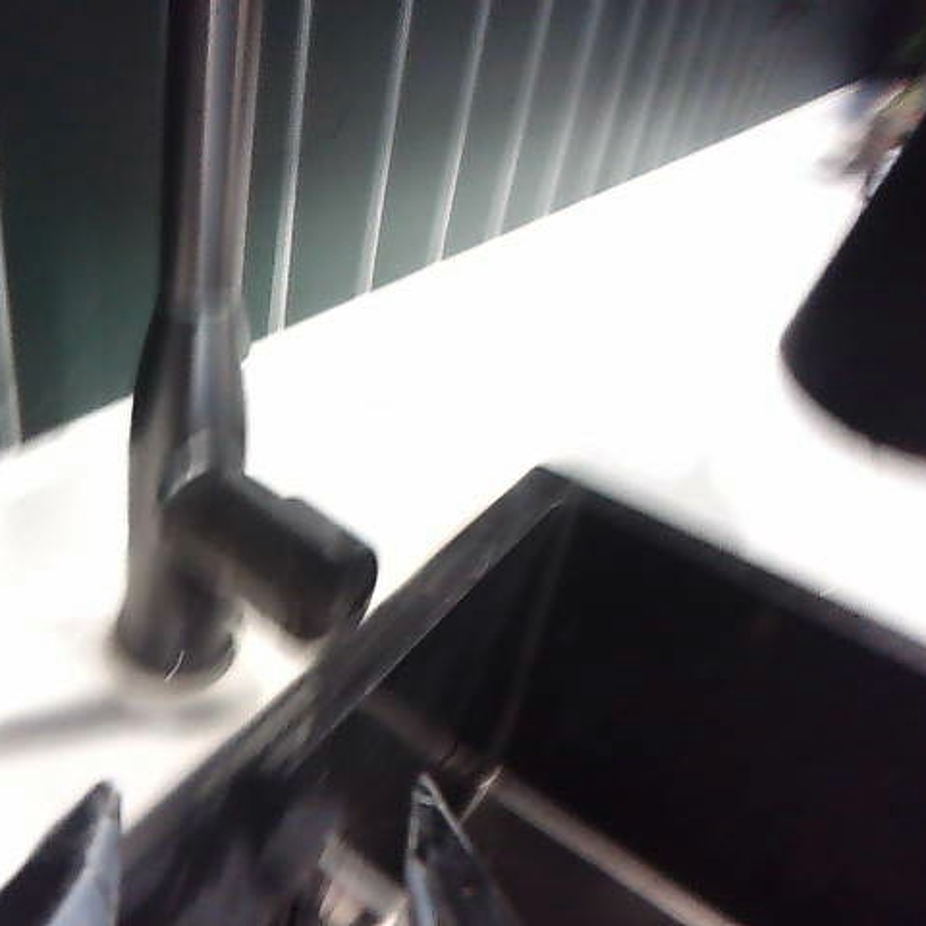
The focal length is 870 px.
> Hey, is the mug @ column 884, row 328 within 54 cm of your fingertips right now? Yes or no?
Yes.
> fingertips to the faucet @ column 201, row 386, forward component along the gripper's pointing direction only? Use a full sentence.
The faucet @ column 201, row 386 lies ahead of the gripper tips, along the gripper axis, by 17.9 cm.
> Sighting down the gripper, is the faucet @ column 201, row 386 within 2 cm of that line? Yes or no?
No.
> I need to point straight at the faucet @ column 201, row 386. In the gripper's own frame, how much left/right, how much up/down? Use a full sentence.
Aligning the claw with the faucet @ column 201, row 386 in the gripper's own frame takes 3.8 cm to the left and 2.8 cm down.
